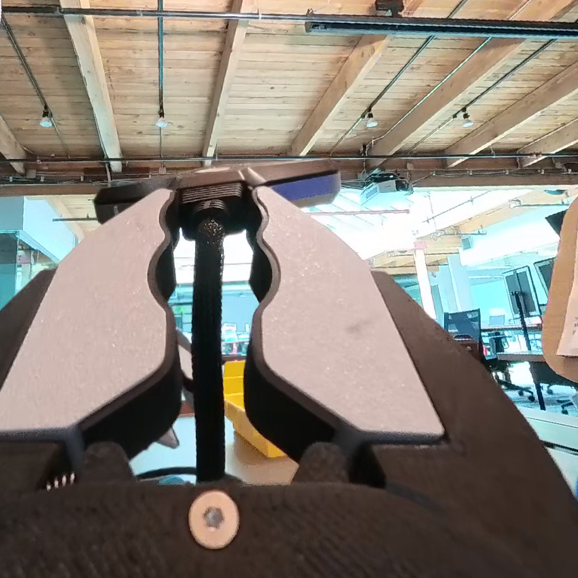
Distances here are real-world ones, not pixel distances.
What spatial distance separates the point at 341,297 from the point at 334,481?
0.122ft

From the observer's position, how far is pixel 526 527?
2.54 inches

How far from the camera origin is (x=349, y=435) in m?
0.070

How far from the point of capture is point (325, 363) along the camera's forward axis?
78mm

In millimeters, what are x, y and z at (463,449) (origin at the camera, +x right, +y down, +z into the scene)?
(23, 22, 71)

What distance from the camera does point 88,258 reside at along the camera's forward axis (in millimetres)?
90

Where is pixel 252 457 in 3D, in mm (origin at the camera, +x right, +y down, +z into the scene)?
(-53, 197, 560)

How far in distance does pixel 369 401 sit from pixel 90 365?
0.046m

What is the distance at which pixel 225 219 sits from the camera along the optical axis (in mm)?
126

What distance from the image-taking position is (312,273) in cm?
9.6

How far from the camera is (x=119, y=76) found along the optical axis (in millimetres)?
3711

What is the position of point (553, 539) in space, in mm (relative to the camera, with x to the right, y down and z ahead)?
(30, 29, 64)

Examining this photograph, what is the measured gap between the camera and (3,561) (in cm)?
4.7

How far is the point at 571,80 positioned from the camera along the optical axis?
4.847 m
